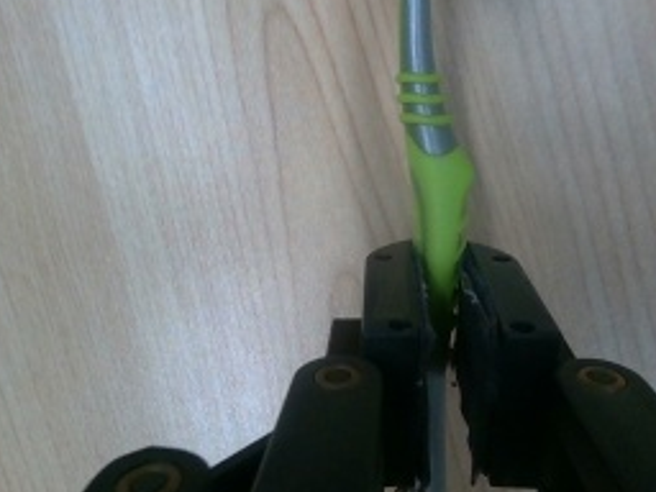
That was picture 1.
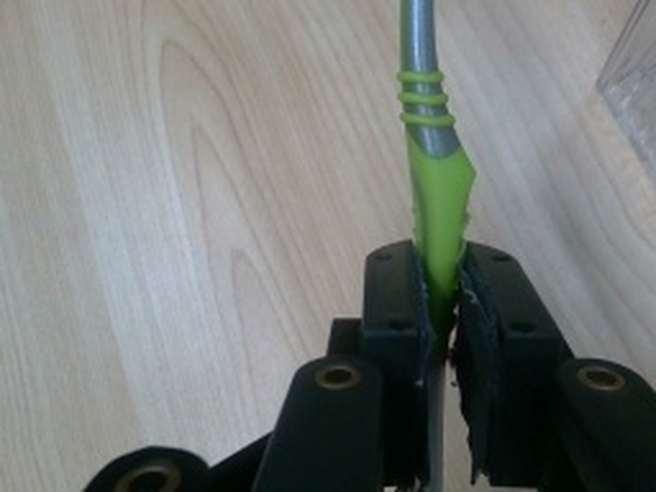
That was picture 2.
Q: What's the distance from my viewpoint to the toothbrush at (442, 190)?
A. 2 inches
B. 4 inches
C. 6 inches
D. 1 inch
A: B
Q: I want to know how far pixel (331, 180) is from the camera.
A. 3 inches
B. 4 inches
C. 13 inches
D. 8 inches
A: D
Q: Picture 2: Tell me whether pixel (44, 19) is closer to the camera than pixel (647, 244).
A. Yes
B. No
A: B
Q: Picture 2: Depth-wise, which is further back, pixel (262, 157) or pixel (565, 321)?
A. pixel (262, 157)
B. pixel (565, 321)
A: A
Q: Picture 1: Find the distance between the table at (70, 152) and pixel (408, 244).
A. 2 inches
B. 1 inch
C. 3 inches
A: C
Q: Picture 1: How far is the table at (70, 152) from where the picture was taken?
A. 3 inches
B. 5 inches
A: B
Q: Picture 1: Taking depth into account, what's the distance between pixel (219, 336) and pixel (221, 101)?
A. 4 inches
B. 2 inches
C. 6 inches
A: B
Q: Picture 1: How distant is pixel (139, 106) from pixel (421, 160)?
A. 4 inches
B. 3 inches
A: B
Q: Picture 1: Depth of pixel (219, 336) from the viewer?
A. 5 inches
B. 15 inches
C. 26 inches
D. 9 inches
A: A
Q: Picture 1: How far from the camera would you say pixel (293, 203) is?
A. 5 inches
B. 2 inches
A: A
